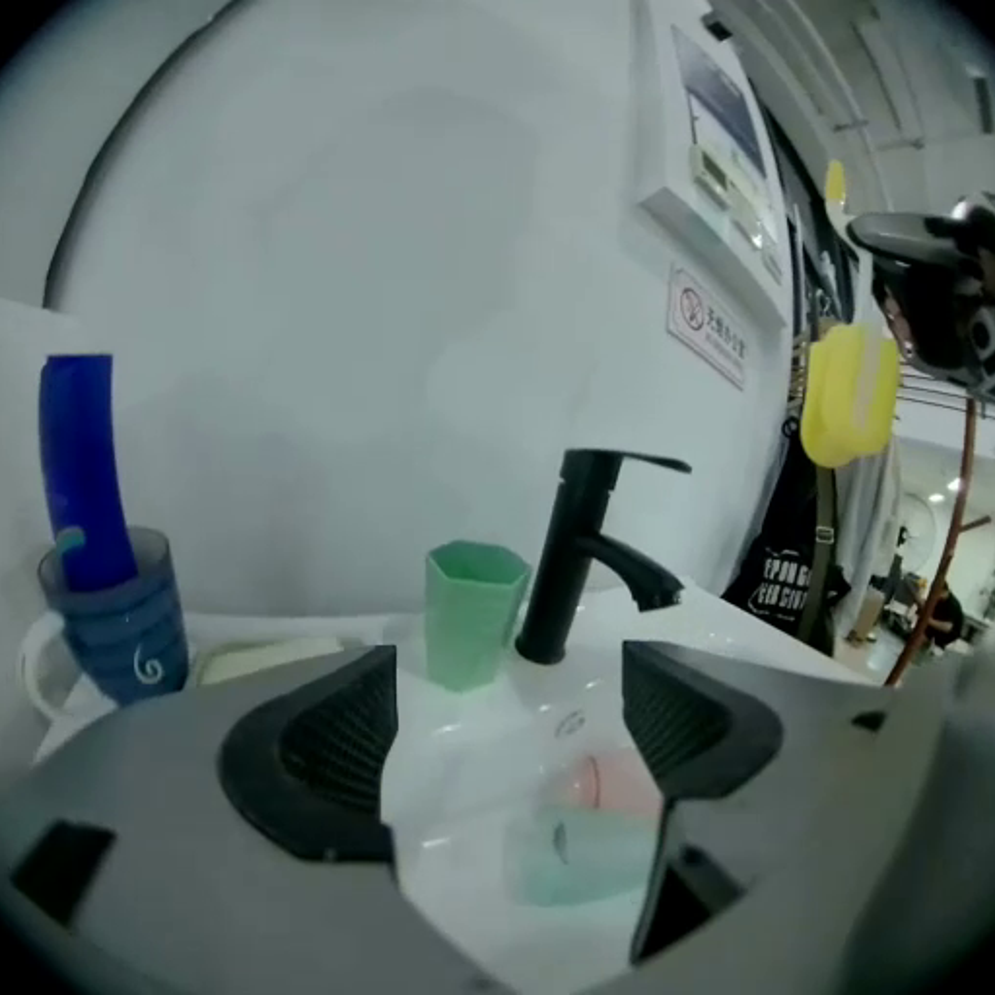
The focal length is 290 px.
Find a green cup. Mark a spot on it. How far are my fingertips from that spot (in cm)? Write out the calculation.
Where the fingertips would meet: pixel (531, 632), depth ~ 11.0 cm
Green cup: pixel (477, 613), depth ~ 16.6 cm
Ahead = object depth - fingertip depth = 16.6 - 11.0 = 5.6 cm
Right of the fingertips ~ -2.9 cm
Down from the fingertips ~ 1.5 cm
Straight-line distance = sqrt(ahead**2 + right**2 + down**2) = sqrt(5.6**2 + (-2.9)**2 + 1.5**2) = 6.5 cm
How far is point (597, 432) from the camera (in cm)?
33.0
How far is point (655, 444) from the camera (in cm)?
37.7
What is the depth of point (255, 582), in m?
0.206
